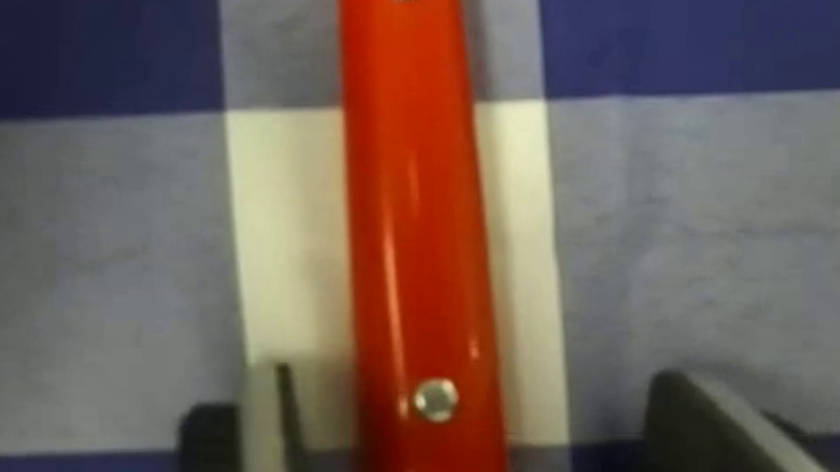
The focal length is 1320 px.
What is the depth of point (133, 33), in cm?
16.8
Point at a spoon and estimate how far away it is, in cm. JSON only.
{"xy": [411, 144], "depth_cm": 15.6}
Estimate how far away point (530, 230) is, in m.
0.17
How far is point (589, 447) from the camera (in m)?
0.17
